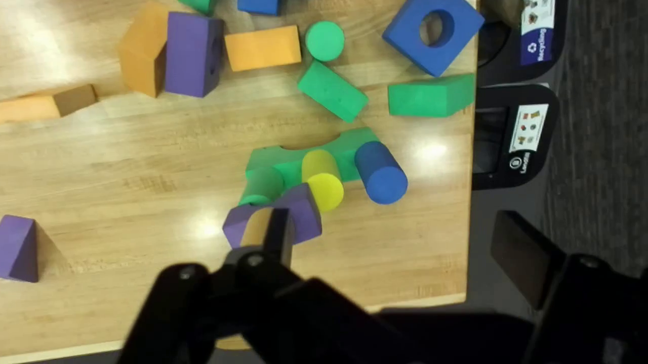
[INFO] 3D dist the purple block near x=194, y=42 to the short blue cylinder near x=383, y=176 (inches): 8
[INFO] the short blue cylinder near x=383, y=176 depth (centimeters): 33
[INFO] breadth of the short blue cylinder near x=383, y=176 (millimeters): 35
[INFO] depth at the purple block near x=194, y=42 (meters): 0.35
